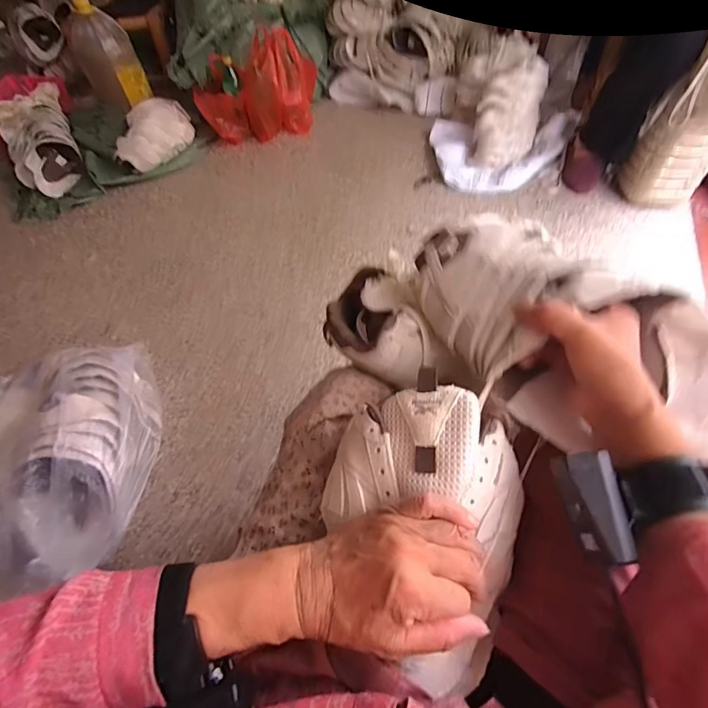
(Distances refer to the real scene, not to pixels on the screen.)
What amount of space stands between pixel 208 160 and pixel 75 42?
59.0 centimetres

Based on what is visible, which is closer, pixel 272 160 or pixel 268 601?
pixel 268 601

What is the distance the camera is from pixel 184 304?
1100mm

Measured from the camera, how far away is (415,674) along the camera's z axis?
0.283 meters

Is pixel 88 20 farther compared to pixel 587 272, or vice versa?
pixel 88 20

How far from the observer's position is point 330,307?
0.474m

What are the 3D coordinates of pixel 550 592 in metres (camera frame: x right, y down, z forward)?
(0.141, 0.171, 0.308)

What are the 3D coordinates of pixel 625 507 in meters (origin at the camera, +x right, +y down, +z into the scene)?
(0.174, 0.099, 0.275)

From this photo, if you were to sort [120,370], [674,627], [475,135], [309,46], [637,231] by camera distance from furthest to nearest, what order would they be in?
1. [309,46]
2. [475,135]
3. [637,231]
4. [120,370]
5. [674,627]

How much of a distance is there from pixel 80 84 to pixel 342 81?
1042 millimetres

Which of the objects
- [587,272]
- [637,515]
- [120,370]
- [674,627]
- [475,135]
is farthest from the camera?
[475,135]

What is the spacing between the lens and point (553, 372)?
0.384 m

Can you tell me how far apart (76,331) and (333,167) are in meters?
0.903

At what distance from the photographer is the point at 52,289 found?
1.128 meters

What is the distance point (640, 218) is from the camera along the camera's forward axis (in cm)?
121.2

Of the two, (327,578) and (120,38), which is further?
(120,38)

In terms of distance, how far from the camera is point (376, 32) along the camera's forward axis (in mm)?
1572

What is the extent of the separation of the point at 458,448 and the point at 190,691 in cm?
22.6

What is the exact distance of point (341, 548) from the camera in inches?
11.49

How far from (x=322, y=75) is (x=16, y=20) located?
1.219m

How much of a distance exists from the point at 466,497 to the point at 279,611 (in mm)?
144

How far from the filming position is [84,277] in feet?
3.810

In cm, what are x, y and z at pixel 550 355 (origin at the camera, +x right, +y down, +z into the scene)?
(18.0, 0.2, 39.3)
